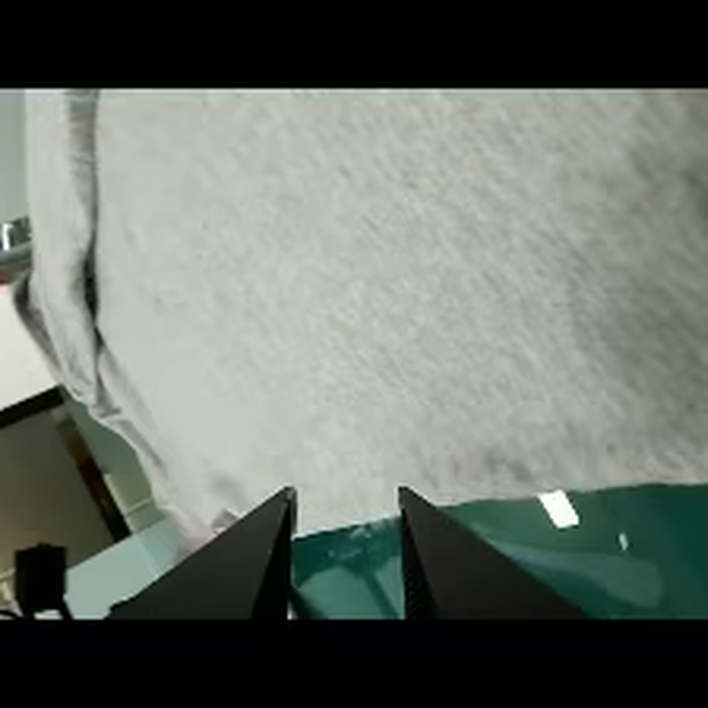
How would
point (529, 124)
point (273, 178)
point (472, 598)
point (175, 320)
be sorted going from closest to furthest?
point (472, 598) → point (529, 124) → point (273, 178) → point (175, 320)

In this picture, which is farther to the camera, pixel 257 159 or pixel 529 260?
pixel 257 159

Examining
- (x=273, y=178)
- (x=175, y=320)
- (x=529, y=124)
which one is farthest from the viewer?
(x=175, y=320)

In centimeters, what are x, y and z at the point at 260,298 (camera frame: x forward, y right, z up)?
(29.3, -1.9, 3.8)

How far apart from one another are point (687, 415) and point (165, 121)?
0.771ft

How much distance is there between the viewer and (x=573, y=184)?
0.509 ft

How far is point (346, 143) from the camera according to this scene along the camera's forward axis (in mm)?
210

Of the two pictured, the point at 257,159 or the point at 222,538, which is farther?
the point at 257,159

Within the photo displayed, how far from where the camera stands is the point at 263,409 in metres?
0.337

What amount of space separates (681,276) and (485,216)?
50 mm

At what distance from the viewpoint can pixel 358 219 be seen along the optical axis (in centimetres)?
21.9

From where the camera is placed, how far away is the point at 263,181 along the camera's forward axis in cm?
25.5

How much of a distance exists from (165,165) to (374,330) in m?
0.142

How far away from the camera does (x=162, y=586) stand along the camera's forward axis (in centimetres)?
11.6

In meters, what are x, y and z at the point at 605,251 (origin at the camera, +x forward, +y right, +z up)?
(0.155, 0.064, 0.030)

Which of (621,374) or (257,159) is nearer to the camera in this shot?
(621,374)

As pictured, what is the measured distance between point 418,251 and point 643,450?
0.079 m

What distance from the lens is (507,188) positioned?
0.170 metres

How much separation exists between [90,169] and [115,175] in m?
0.047

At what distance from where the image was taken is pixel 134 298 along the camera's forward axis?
1.422 ft

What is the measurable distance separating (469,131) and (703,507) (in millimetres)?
102

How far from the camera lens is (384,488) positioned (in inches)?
10.85

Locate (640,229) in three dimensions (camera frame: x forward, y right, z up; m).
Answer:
(0.147, 0.067, 0.033)
